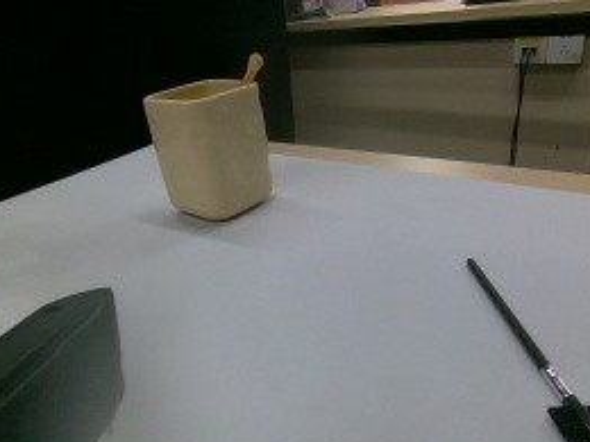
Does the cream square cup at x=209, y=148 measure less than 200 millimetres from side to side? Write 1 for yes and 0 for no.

1

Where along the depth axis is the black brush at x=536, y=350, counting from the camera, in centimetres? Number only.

25.1

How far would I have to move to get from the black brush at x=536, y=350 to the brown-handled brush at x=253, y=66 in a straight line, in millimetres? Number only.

326

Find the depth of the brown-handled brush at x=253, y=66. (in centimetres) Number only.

42.6

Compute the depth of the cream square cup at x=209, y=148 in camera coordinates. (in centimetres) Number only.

41.2

